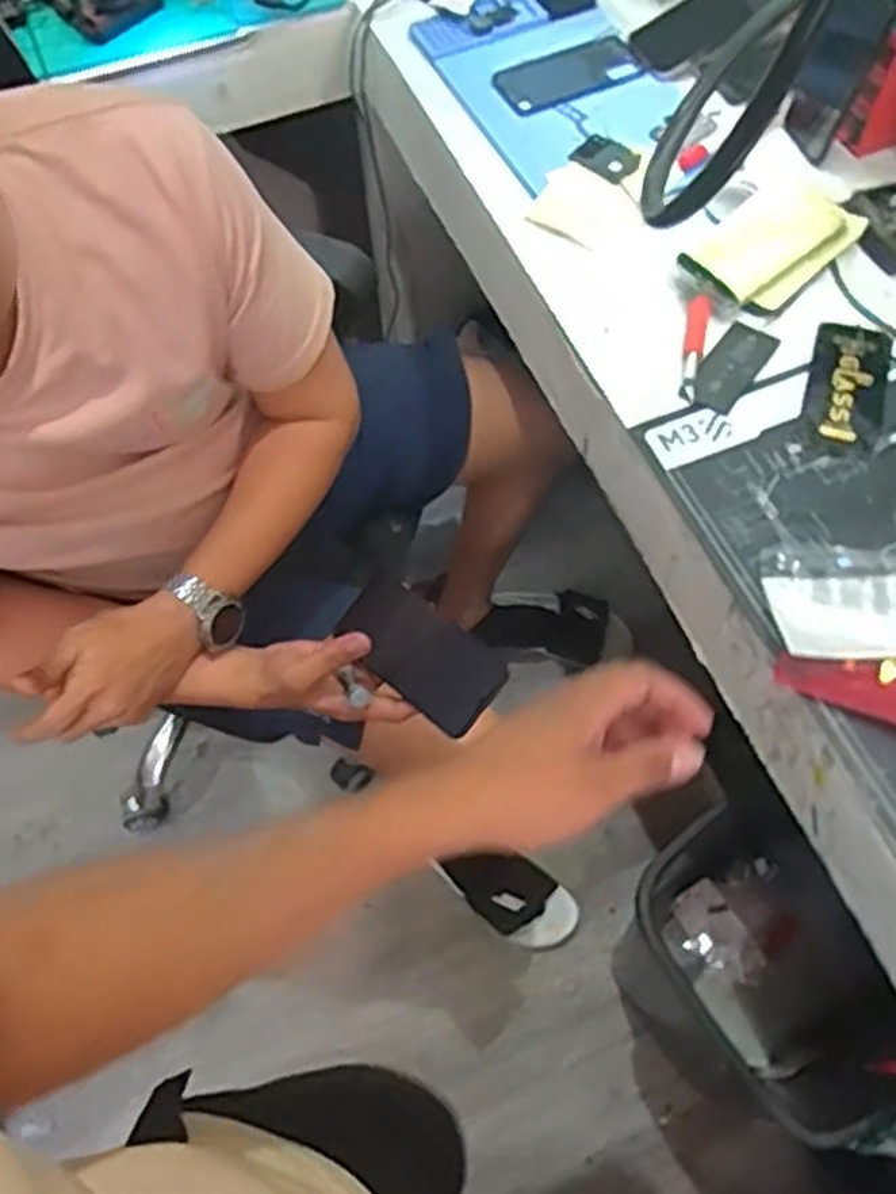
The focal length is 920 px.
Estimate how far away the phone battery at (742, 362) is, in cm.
84.6
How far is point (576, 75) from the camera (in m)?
1.034
